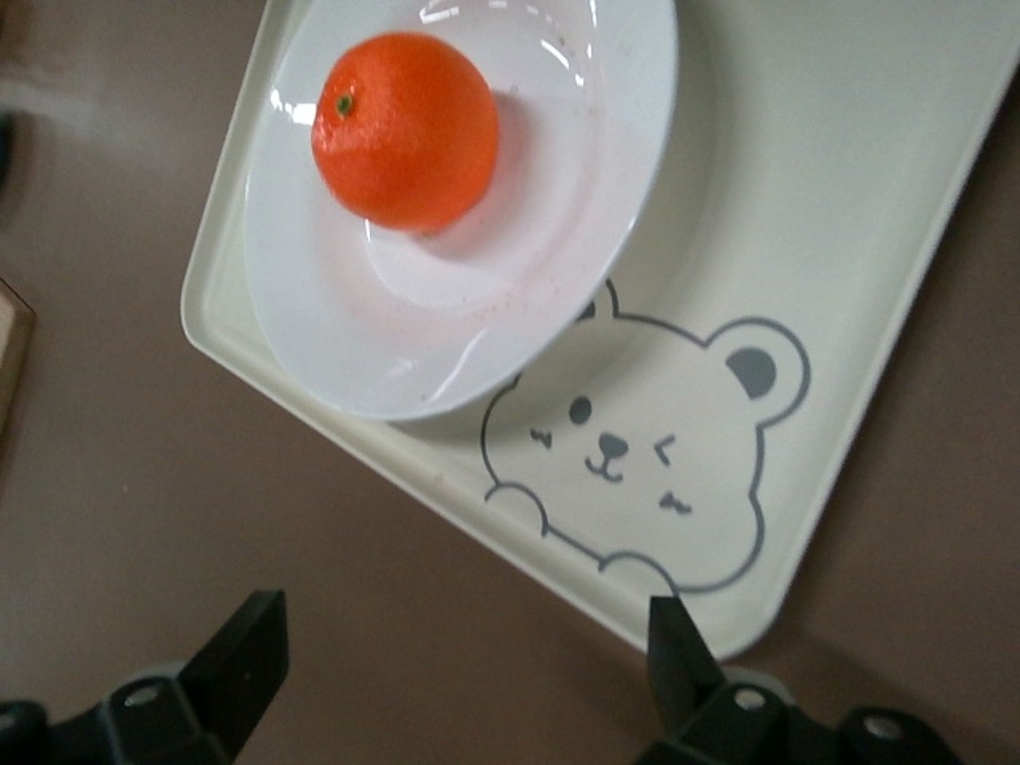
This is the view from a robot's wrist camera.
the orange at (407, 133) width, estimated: 7 centimeters
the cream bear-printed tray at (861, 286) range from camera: 17 centimeters
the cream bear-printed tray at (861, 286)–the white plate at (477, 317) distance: 14 centimeters
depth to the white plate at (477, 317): 25 centimeters
